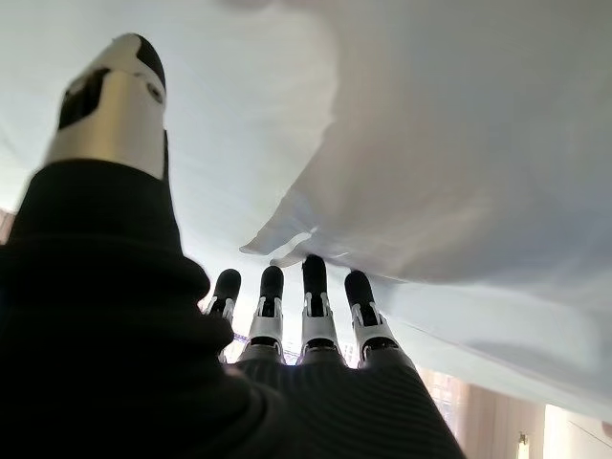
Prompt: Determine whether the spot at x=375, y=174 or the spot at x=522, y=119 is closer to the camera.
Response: The spot at x=522, y=119

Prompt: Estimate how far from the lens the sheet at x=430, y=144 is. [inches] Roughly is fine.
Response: ~4 in

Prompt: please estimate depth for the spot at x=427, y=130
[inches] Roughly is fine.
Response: ~4 in

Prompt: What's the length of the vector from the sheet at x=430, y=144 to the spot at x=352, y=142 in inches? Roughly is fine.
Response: ~1 in

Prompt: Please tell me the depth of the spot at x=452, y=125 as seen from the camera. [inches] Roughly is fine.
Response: ~4 in

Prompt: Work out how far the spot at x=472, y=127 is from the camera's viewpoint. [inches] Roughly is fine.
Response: ~4 in

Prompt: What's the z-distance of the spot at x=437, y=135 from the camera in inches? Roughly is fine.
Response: ~4 in

